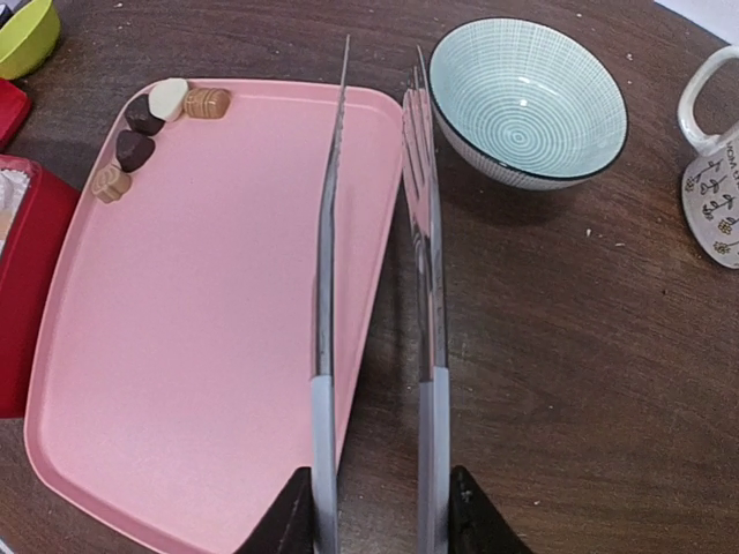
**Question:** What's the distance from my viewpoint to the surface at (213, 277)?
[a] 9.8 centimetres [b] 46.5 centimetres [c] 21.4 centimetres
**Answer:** c

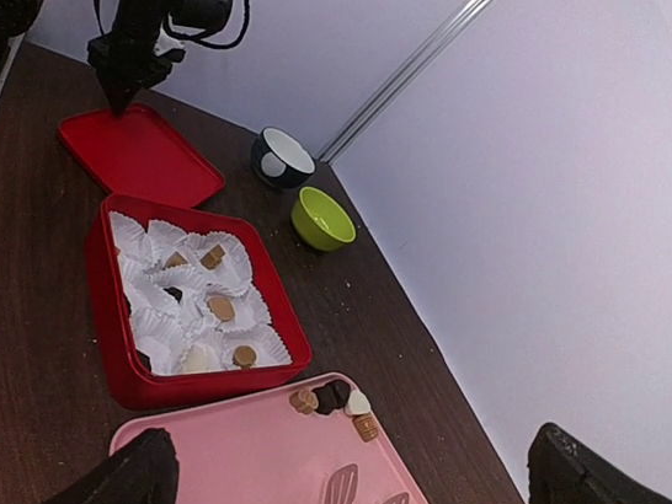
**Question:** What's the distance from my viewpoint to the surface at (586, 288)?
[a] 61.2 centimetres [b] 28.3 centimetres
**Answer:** a

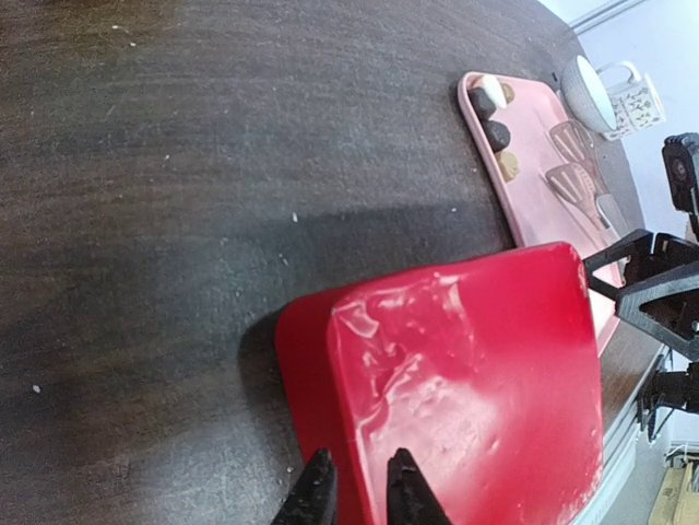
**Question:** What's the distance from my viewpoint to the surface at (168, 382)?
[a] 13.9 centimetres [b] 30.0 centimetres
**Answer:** a

